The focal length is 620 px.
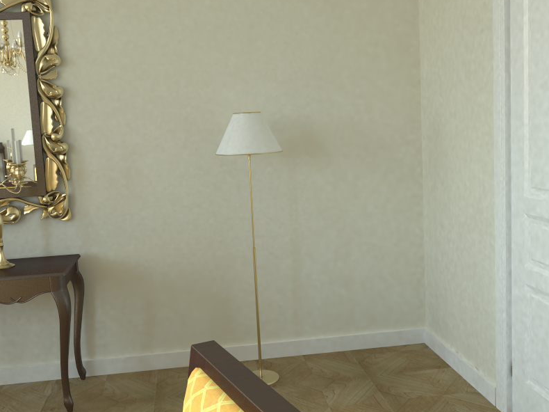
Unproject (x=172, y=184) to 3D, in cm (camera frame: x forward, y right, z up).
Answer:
(374, -62, 13)

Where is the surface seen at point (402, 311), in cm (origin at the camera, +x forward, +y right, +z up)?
(406, 84, -69)

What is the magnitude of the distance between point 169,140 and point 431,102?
1.60 meters

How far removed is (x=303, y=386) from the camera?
3512mm

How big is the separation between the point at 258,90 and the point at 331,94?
0.46m

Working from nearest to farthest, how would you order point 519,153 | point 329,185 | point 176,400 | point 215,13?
point 519,153, point 176,400, point 215,13, point 329,185

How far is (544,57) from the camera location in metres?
2.58

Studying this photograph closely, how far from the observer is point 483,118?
3110 mm

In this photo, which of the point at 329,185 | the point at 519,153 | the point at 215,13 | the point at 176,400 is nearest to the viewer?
the point at 519,153

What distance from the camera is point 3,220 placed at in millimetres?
3606

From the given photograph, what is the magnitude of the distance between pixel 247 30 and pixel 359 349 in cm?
213

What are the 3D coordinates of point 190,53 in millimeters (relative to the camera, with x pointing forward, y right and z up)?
(3654, -500, 911)

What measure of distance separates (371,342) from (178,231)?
1439 millimetres

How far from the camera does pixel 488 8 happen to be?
117 inches

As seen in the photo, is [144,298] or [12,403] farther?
[144,298]

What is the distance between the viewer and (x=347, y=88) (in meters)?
3.82

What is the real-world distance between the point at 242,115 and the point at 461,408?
191cm

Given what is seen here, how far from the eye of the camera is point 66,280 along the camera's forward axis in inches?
128

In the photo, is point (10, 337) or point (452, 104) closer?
point (452, 104)

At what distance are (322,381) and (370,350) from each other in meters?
0.55

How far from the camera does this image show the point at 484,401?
323 centimetres

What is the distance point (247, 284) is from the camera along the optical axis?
12.7ft

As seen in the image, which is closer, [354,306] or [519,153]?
[519,153]
